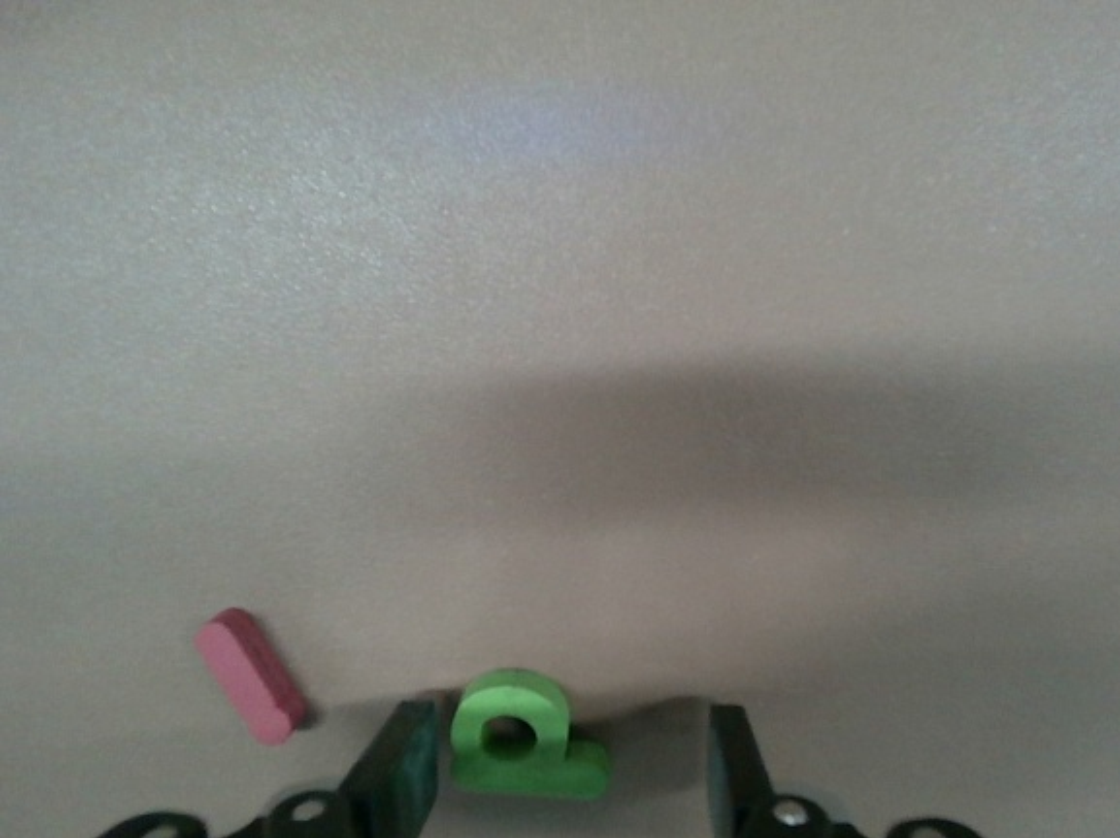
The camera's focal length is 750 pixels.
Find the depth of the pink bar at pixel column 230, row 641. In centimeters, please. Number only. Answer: 14.8
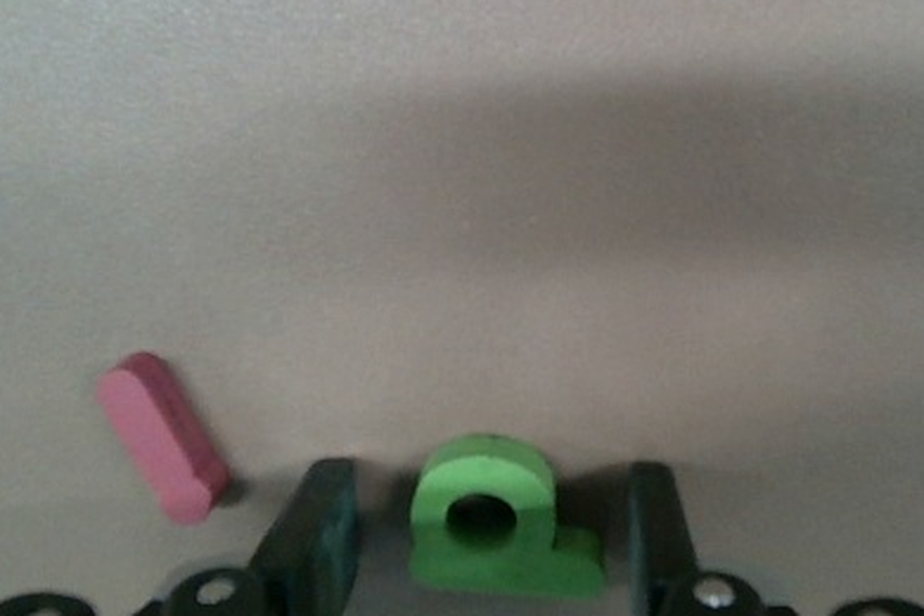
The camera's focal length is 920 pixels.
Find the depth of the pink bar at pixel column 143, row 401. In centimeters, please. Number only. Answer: 14.5
